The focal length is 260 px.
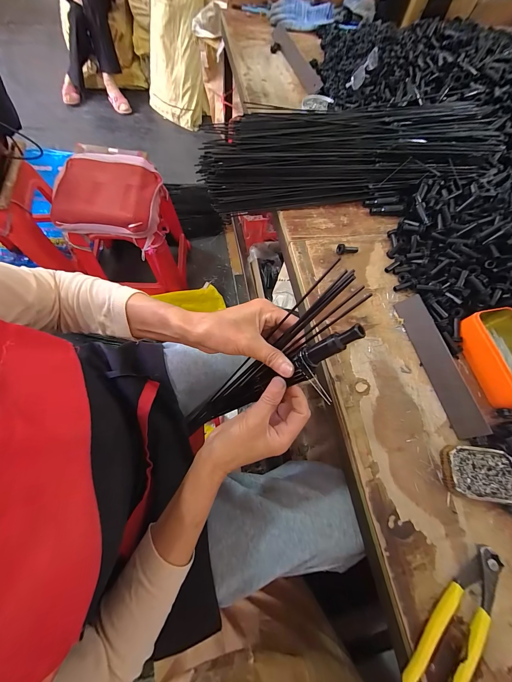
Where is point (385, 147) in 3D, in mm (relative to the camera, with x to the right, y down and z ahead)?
(245, -367, 487)

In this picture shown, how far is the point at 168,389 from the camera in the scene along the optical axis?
0.443m

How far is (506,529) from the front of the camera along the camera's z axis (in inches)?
12.44

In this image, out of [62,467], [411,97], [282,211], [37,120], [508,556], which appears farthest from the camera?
[37,120]

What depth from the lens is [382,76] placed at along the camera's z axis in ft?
2.063

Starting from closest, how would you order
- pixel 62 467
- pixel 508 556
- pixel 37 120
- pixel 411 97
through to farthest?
1. pixel 62 467
2. pixel 508 556
3. pixel 411 97
4. pixel 37 120

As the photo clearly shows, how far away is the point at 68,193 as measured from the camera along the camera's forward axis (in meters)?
0.790

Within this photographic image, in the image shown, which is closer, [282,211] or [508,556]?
[508,556]

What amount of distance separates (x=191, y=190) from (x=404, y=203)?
1.175 meters

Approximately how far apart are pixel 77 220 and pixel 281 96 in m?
0.662

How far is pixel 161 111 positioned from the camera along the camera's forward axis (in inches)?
63.10

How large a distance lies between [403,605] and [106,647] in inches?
12.15

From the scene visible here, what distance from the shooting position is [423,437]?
355 mm

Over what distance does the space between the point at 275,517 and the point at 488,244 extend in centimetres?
54.1

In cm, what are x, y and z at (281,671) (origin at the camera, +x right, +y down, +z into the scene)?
(3.7, 48.7, 37.9)

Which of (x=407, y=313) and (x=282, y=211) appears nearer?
(x=407, y=313)

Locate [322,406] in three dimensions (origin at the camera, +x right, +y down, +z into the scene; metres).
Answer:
(0.275, 0.271, 1.067)

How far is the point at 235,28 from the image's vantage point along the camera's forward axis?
732mm

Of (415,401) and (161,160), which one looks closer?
(415,401)

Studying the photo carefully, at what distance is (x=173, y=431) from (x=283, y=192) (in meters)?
0.478

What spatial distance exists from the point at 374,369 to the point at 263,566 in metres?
0.313

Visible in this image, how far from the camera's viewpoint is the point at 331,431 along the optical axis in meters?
1.018

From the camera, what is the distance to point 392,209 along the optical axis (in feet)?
1.647
